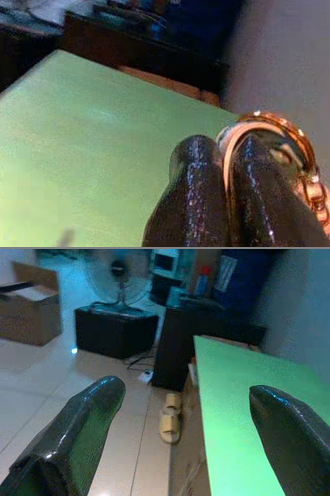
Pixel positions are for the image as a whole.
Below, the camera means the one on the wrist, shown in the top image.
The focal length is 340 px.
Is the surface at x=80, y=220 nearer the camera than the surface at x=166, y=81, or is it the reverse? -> the surface at x=80, y=220
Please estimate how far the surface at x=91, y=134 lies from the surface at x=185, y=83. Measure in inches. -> ~22.9in
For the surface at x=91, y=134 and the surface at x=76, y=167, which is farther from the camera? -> the surface at x=91, y=134
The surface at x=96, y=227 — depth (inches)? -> ~14.7in
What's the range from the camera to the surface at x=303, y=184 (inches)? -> ~3.9in
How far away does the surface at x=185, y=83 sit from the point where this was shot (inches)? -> ~41.6in
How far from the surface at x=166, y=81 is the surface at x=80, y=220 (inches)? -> ~27.7in
